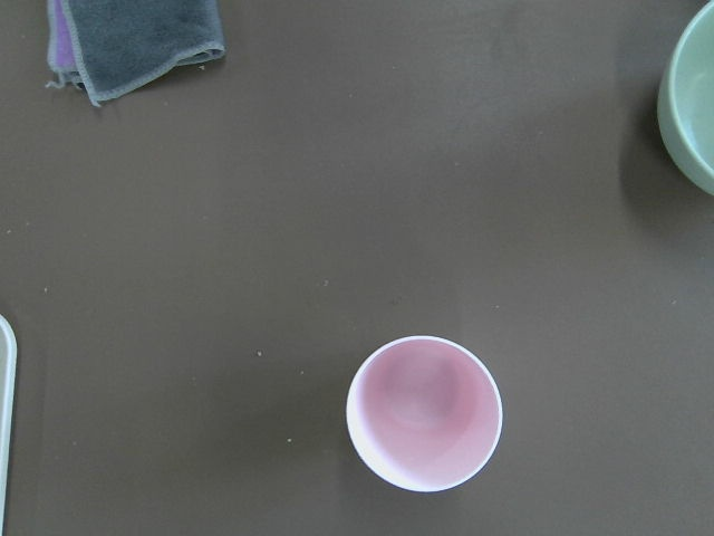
Of the two, the pink cup @ [424, 412] and point [679, 135], the farther is the pink cup @ [424, 412].
The distance between the lens and point [562, 73] is 347 millimetres.
In this image, the depth of point [12, 123] is roughly 383 millimetres.
Taking depth into account, the pink cup @ [424, 412] and point [50, 139] are 332 millimetres apart.
